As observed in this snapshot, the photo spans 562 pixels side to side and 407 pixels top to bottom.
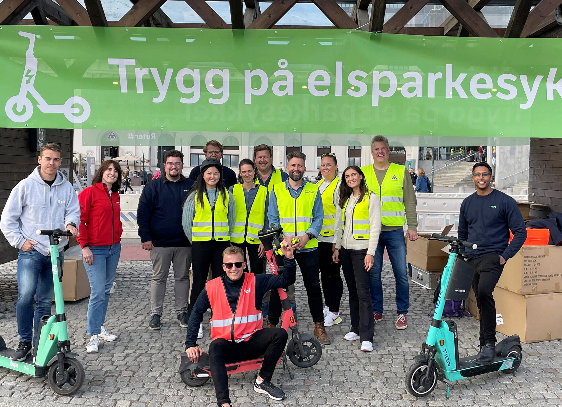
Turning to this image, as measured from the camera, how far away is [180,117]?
527 centimetres

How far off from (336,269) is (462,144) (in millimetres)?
1910

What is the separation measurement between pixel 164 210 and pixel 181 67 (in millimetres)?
1504

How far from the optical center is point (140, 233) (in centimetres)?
551

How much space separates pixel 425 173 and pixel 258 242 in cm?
1990

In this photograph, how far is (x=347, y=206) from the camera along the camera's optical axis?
4987 mm

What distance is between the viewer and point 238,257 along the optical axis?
12.7ft

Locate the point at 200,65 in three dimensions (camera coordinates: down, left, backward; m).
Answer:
(-1.43, 0.83, -5.24)

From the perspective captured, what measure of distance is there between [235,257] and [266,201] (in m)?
1.46

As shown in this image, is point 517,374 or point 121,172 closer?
point 517,374

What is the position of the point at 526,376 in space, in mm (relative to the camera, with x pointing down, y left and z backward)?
(1481, -2111, -4354)

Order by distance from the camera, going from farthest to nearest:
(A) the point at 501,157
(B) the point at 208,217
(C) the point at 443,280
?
1. (A) the point at 501,157
2. (B) the point at 208,217
3. (C) the point at 443,280

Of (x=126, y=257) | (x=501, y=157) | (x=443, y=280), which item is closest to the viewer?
(x=443, y=280)

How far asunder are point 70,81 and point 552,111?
495cm

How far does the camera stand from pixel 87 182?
823 inches

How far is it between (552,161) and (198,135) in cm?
473

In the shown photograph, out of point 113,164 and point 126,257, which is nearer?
point 113,164

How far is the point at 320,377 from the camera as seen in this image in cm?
443

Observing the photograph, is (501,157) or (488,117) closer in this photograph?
(488,117)

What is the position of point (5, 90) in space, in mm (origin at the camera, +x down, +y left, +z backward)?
(-1156, 2787, -5293)

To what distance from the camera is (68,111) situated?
527cm

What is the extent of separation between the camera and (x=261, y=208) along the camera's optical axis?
5229mm

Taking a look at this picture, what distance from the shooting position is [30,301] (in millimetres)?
4589
